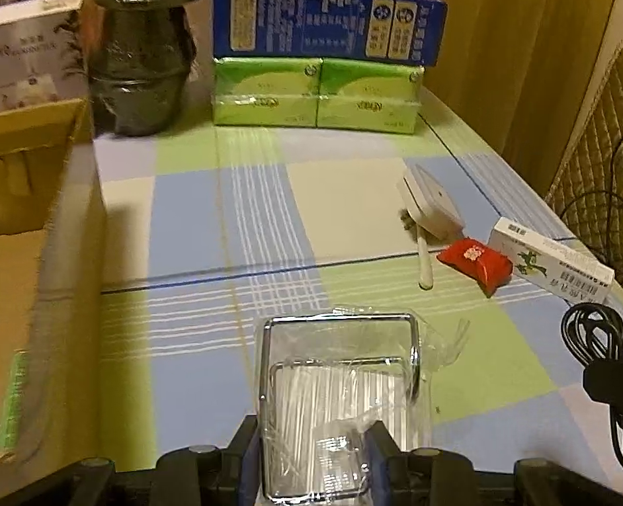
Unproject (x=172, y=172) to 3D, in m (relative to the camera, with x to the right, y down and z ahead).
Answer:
(-0.154, -0.092, 0.533)

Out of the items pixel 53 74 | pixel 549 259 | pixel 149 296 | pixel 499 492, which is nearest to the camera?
pixel 499 492

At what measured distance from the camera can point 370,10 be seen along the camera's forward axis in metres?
0.539

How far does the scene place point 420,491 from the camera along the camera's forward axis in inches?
3.60

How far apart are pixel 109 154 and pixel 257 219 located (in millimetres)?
227

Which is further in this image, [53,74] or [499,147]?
[499,147]

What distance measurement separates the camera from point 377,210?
0.506m

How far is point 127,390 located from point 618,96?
97.9 centimetres

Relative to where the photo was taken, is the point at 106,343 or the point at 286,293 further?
the point at 286,293

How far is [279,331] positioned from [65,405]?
5.22 inches

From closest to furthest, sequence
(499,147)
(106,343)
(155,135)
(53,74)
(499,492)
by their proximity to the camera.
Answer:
1. (499,492)
2. (106,343)
3. (53,74)
4. (155,135)
5. (499,147)

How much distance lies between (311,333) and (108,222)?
359 millimetres

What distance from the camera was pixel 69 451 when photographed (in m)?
0.205

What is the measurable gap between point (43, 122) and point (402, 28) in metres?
0.417

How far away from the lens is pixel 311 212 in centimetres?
49.1

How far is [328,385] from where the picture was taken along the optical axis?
0.501 feet

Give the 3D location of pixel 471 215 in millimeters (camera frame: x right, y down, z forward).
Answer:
(172, -43, 514)

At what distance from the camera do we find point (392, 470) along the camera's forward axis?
0.100 meters

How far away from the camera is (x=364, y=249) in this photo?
0.454 meters

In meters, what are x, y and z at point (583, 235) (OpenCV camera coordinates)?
(0.573, -0.051, 0.933)

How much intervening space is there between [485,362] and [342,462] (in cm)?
25.7

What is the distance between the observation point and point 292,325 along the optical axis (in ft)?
0.541

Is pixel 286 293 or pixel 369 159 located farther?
pixel 369 159
